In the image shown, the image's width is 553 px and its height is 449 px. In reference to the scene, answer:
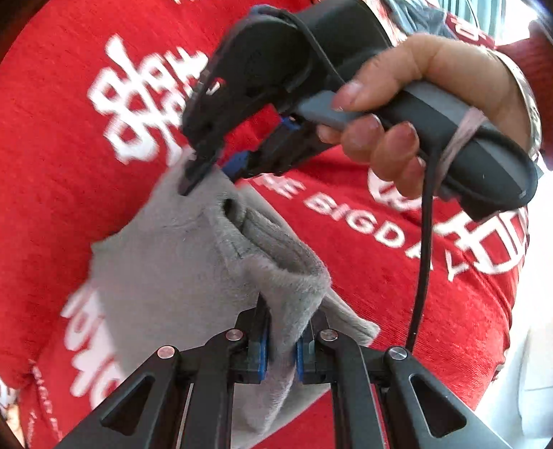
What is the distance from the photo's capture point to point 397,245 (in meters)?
0.255

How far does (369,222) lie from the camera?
285 mm

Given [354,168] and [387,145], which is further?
[354,168]

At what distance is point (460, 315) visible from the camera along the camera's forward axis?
0.189 meters

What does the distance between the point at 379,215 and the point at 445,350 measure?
0.206m

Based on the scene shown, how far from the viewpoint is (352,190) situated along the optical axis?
33.5 centimetres

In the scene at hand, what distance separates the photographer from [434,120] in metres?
0.073

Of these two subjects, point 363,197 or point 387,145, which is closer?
point 387,145

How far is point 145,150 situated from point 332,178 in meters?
0.300

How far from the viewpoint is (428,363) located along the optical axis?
16.0 centimetres

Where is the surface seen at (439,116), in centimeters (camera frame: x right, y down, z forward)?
(7.3, -5.0, 7.1)

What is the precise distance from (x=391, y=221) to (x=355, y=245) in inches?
2.90

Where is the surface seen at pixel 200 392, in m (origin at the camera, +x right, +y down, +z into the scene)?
(-0.023, 0.048, 0.048)

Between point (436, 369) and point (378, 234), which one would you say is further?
point (378, 234)

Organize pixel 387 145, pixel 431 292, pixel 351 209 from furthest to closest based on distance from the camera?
pixel 351 209 > pixel 431 292 > pixel 387 145

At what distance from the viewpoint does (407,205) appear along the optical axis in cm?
30.2

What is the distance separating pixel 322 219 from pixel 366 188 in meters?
0.107

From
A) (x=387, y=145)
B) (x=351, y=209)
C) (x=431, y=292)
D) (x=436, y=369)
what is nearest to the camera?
(x=387, y=145)

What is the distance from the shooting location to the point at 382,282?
9.00 inches

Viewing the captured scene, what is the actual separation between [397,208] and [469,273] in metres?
0.153

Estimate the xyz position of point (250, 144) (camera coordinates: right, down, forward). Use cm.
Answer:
(-4.6, -14.1, 36.9)

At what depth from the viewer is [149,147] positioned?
0.900 ft

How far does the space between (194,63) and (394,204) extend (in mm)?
391
